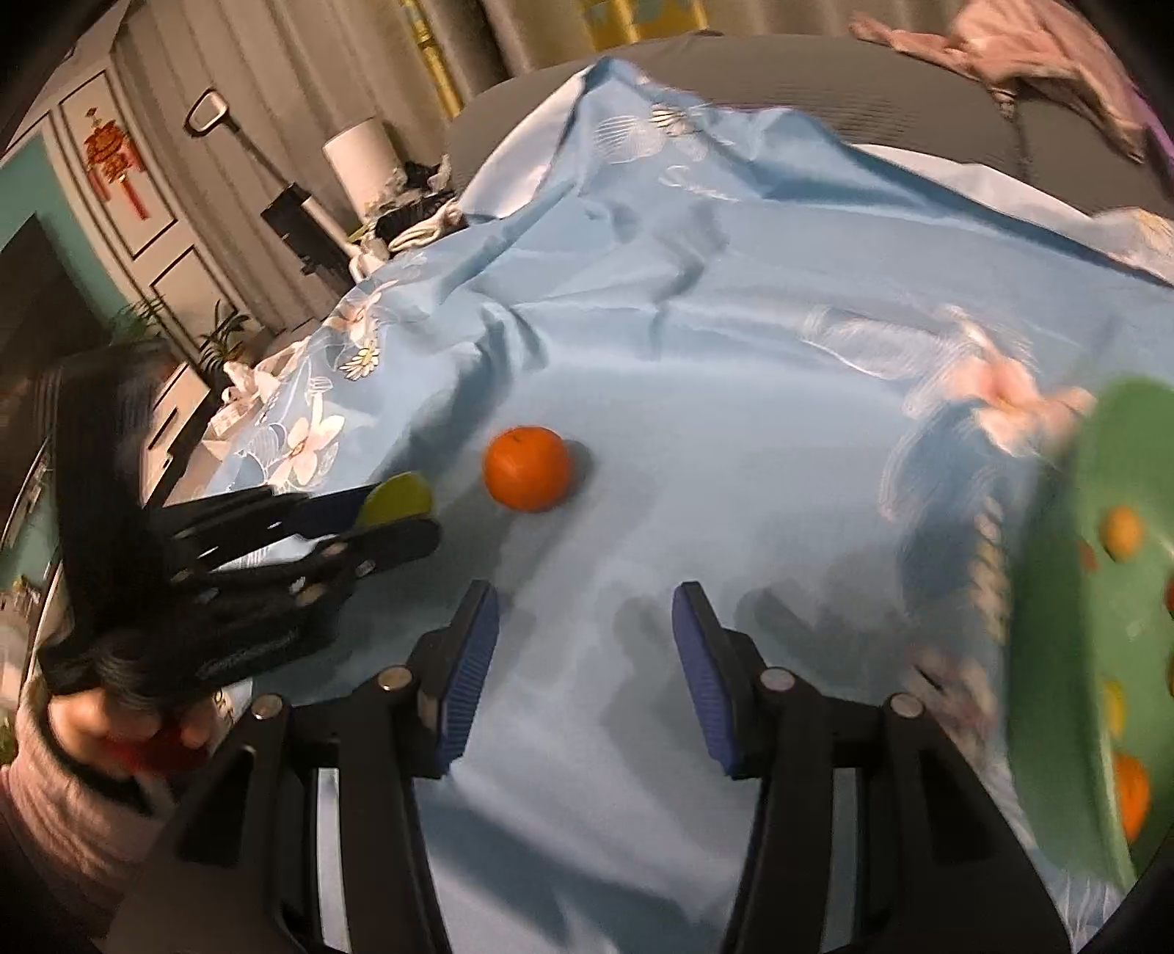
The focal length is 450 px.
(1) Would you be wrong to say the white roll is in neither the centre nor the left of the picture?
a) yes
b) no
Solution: a
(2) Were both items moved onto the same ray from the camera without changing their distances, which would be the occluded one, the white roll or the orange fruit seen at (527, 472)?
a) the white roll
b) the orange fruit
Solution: a
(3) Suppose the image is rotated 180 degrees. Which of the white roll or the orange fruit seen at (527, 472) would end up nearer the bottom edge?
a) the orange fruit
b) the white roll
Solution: b
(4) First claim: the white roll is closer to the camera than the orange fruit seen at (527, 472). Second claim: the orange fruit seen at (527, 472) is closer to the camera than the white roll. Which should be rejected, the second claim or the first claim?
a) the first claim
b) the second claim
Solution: a
